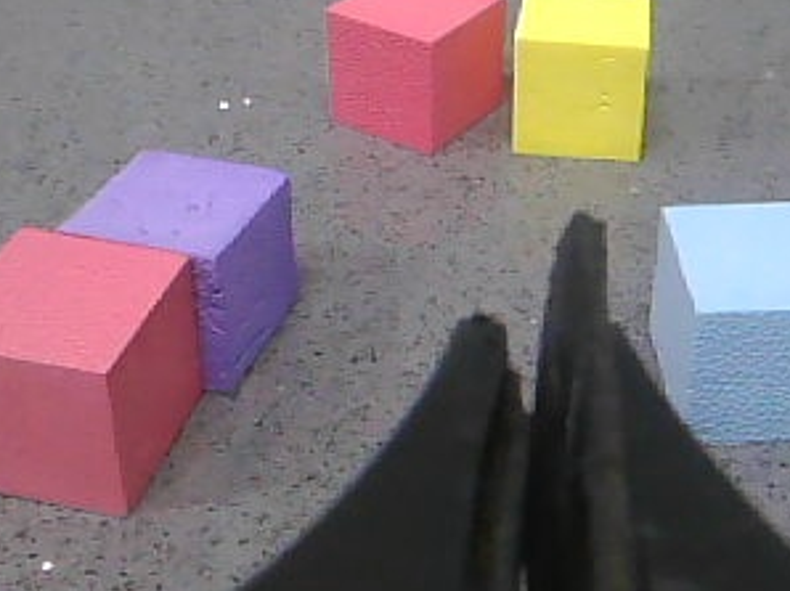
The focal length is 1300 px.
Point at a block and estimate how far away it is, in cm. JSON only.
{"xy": [59, 361], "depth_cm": 38.6}
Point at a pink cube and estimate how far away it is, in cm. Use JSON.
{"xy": [420, 38], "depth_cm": 57.8}
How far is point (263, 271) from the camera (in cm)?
47.1
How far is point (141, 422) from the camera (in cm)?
41.2
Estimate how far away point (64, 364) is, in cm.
38.5
